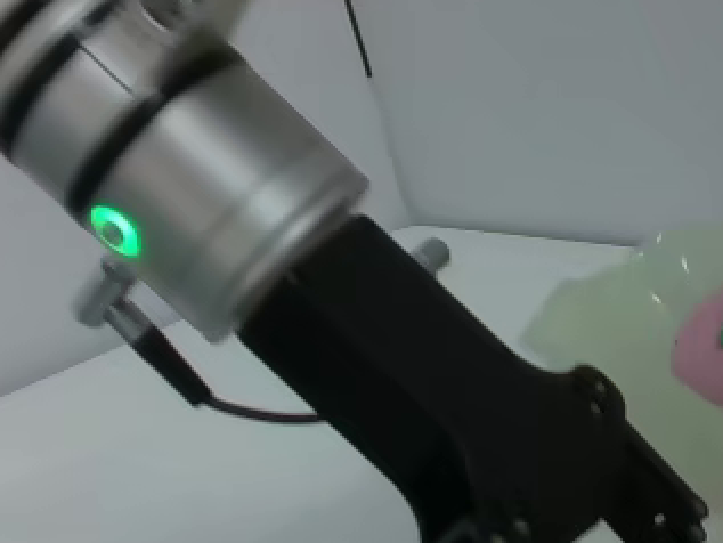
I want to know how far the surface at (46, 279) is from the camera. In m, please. Roughly 0.916 m from the viewpoint.
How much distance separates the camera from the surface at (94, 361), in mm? 923 mm from the camera.
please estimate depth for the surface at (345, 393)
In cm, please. Roughly 30.9 cm.
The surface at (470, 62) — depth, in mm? That's 887 mm.
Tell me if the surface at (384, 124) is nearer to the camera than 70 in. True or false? True.
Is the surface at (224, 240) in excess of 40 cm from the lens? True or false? False.
